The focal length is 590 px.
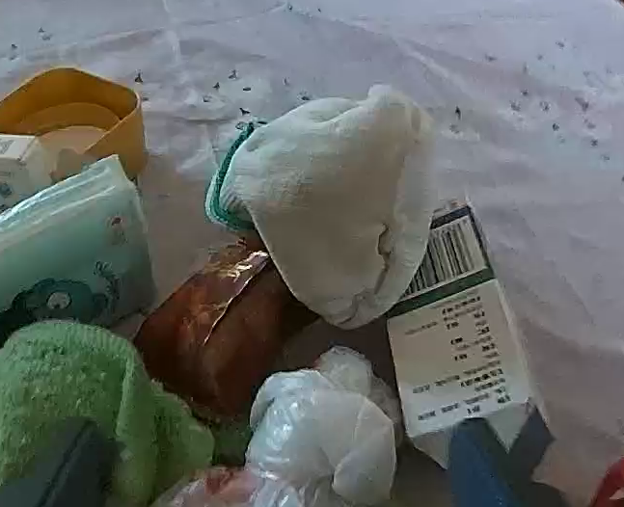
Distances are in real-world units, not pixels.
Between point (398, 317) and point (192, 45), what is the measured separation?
224mm

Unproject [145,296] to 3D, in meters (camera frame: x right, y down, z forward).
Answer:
(-0.056, 0.014, 0.195)

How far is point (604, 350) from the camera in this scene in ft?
0.66

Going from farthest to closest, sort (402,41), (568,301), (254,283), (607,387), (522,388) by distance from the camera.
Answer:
(402,41), (568,301), (607,387), (254,283), (522,388)

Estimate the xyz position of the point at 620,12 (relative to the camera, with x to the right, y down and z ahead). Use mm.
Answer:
(259, -202, 418)

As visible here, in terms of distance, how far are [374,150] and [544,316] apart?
0.11m

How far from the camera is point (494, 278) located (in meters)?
0.16

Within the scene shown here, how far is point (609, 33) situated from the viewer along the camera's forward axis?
0.39 metres

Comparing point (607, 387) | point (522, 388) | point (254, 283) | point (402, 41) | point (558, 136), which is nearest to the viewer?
point (522, 388)

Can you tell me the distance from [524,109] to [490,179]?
7.0cm

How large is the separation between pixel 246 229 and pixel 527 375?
0.10m

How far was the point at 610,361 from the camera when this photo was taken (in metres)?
0.20

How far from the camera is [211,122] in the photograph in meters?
0.27

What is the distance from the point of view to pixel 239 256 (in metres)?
0.18

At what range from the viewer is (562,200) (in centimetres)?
25.4

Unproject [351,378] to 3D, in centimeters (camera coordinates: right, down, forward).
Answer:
(1.0, 3.1, 14.5)

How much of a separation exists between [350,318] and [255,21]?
24.5cm

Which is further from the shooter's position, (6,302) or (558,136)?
(558,136)

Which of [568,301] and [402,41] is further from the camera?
[402,41]

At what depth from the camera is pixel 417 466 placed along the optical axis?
16.9 cm

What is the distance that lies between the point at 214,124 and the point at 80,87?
6.6 cm

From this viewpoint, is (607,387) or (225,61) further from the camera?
(225,61)

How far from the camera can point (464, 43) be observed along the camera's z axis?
0.34 meters
